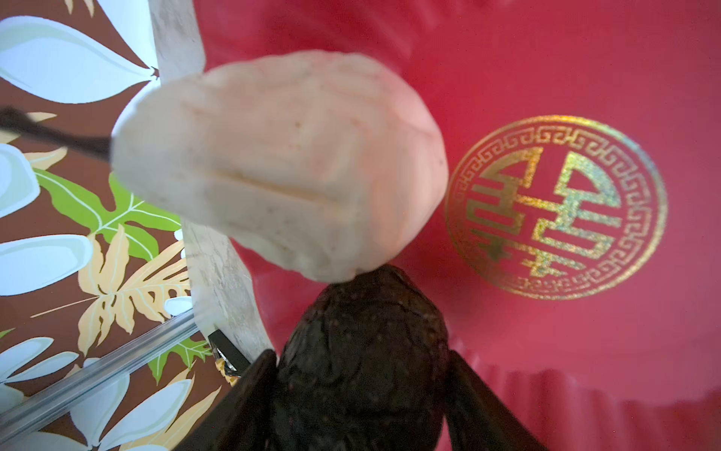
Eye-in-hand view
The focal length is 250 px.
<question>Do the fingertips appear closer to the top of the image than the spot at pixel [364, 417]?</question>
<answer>Yes.</answer>
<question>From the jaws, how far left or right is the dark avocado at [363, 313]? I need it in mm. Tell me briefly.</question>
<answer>It's 2mm right.</answer>
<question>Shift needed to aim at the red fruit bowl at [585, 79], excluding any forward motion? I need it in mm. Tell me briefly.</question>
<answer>The offset is 62mm right and 90mm up.</answer>
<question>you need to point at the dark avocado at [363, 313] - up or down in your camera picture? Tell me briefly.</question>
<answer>Up, as the camera sees it.</answer>
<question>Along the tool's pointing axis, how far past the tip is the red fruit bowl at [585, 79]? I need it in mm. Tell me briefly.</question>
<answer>Around 15mm forward.</answer>
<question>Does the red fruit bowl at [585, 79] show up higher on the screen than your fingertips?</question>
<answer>Yes.</answer>
